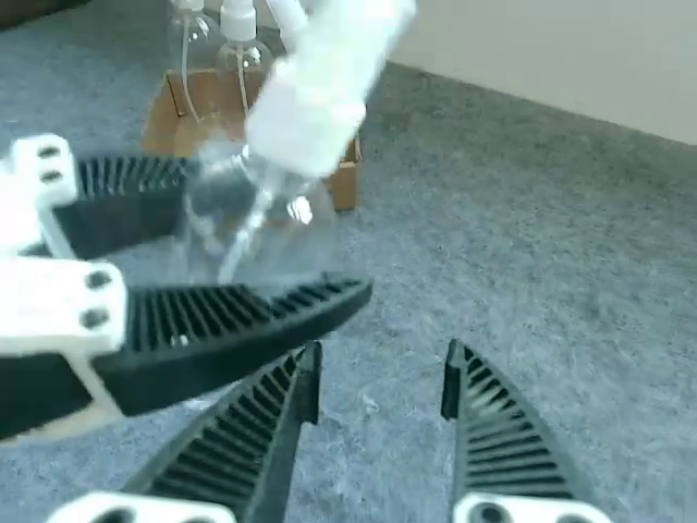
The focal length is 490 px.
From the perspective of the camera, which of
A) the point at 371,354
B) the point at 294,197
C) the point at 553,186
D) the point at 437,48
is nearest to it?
the point at 294,197

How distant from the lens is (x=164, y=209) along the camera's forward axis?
14.6cm

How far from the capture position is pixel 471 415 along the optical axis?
0.098 meters

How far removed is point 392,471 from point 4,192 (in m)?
0.194

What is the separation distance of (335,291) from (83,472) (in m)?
0.192

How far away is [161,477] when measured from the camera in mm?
79

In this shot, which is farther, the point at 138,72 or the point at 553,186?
the point at 138,72

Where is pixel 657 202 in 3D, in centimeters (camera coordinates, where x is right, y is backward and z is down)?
(21.9, -36.4, -4.4)

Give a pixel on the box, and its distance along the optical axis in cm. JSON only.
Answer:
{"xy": [344, 180], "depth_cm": 33.7}

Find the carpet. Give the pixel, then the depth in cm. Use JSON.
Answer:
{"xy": [545, 251], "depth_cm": 33.2}

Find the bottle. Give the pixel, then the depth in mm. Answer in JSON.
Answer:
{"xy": [256, 218], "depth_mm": 122}

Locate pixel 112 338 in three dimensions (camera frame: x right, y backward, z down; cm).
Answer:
(-4.9, -9.7, 1.5)

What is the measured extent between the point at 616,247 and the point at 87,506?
34.1cm

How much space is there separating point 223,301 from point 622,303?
268mm

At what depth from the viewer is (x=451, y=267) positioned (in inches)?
12.71

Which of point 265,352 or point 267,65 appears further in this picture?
point 267,65

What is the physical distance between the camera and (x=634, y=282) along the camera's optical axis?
0.313m

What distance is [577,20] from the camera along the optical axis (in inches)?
15.83

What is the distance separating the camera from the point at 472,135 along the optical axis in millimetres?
425

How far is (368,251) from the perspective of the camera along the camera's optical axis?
333 mm
